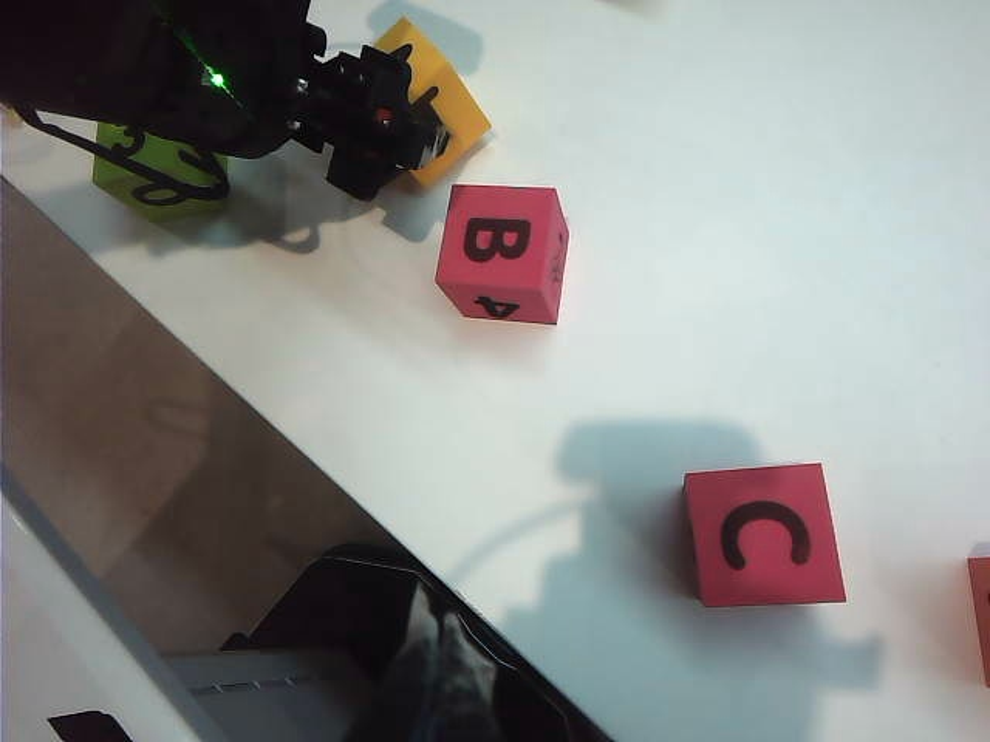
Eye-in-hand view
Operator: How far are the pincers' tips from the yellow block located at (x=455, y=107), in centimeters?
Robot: 32.0 centimeters.
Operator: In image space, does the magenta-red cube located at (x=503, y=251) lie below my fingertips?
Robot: No.
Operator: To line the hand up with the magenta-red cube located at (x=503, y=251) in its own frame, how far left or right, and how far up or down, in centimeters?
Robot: 0.4 centimeters to the right; 4.0 centimeters down.
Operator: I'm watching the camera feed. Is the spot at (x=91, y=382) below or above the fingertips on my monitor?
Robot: Above.
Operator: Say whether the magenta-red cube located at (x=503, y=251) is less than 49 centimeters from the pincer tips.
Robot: Yes.
